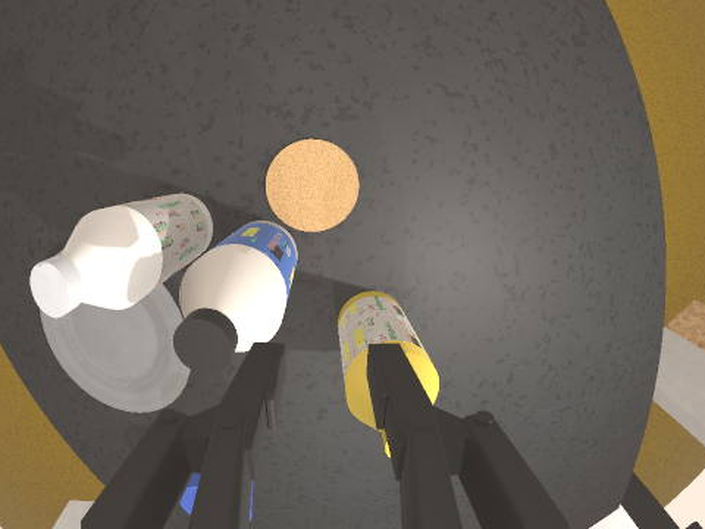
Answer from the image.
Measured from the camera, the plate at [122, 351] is 33.1 cm away.
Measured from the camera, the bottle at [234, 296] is 17.0 cm away.
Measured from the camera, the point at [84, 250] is 14.4 cm away.
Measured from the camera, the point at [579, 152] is 32.3 cm away.
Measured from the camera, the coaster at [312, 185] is 30.5 cm away.
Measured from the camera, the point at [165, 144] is 28.3 cm away.
